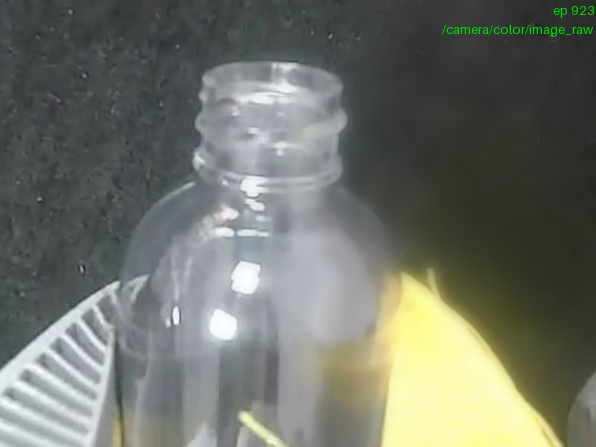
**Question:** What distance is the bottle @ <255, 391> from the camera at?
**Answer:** 3.9 in.

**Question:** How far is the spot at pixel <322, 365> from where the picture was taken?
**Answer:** 3.9 in.

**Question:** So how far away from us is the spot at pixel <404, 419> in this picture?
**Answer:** 3.8 in.

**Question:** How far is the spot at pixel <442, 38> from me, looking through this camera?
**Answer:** 6.3 in.

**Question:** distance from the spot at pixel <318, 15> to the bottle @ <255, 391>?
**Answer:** 3.7 in.

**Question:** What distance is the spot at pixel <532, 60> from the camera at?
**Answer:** 6.3 in.

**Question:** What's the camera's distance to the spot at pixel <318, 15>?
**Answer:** 6.2 in.

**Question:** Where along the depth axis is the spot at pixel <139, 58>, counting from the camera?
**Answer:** 6.1 in.

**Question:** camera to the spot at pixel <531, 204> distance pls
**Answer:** 6.4 in.

